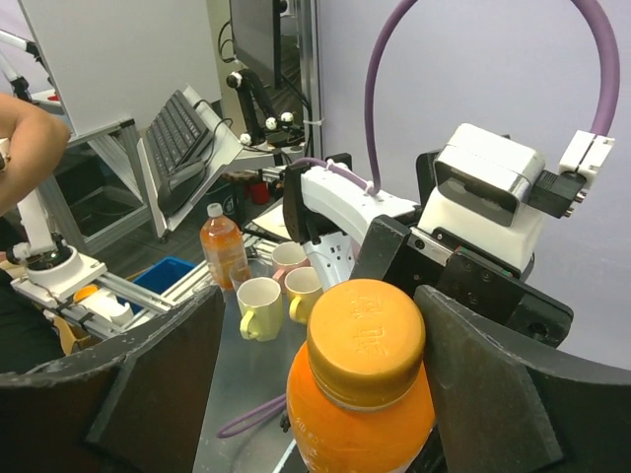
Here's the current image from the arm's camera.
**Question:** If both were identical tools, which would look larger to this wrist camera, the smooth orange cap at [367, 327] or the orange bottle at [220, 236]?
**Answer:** the smooth orange cap

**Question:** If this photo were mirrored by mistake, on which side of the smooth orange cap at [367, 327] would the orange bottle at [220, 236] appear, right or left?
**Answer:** right

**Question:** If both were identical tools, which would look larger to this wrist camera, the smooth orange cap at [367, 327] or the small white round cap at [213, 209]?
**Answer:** the smooth orange cap

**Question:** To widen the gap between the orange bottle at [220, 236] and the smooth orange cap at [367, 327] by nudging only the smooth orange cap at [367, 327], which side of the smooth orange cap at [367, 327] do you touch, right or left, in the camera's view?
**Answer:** left

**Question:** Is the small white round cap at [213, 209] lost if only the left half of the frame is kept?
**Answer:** no

